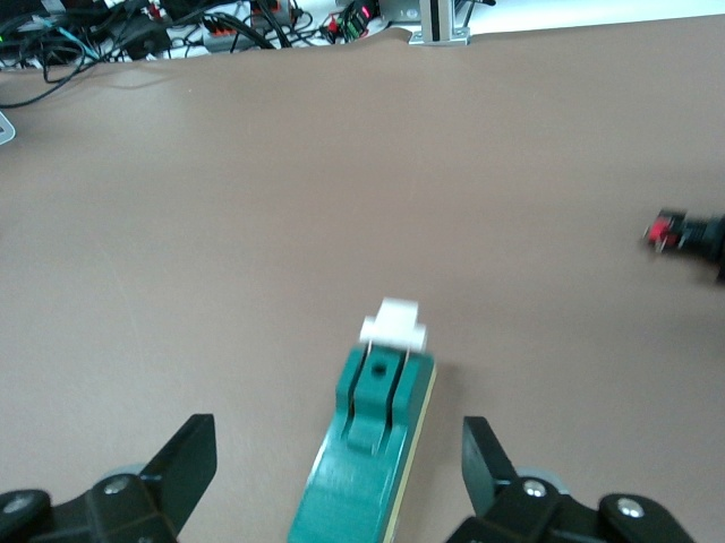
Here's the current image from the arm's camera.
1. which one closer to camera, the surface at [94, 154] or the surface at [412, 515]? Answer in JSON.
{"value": "surface at [412, 515]"}
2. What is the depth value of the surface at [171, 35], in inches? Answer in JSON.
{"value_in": 33.0}
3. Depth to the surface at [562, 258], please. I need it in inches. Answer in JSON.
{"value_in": 12.6}
